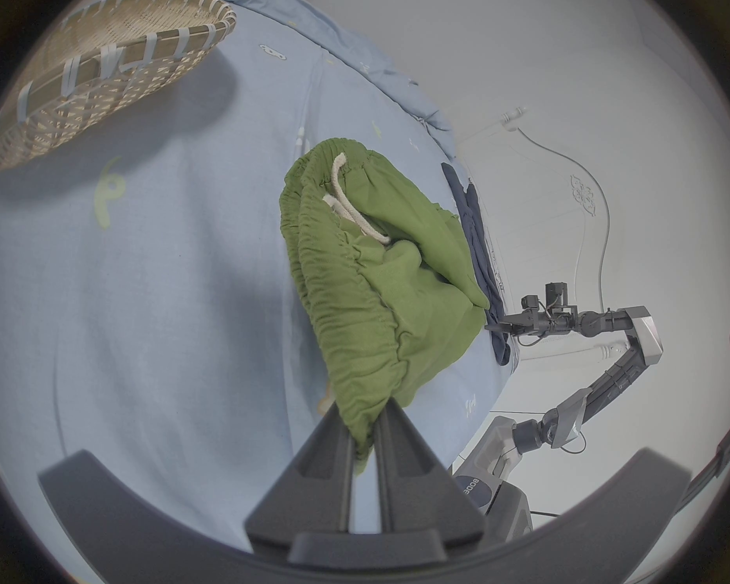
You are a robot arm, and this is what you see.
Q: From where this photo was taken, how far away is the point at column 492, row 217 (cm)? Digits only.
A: 93.9
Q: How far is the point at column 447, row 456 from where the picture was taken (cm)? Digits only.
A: 23.1
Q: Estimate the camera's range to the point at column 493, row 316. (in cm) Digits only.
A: 53.3
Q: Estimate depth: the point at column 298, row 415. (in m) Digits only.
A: 0.118
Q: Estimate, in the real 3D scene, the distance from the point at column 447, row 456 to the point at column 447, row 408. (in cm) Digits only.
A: 7.6
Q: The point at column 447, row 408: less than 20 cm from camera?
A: No
